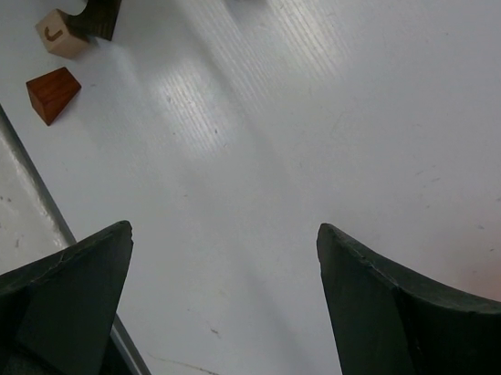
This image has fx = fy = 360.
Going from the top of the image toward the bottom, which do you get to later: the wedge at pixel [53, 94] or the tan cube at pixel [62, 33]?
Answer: the wedge
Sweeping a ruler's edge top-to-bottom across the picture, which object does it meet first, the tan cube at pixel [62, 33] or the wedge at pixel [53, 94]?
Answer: the tan cube
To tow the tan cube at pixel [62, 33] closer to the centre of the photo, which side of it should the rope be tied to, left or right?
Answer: right
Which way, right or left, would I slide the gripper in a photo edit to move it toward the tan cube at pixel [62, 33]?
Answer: left
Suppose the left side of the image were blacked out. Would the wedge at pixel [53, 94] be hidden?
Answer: yes
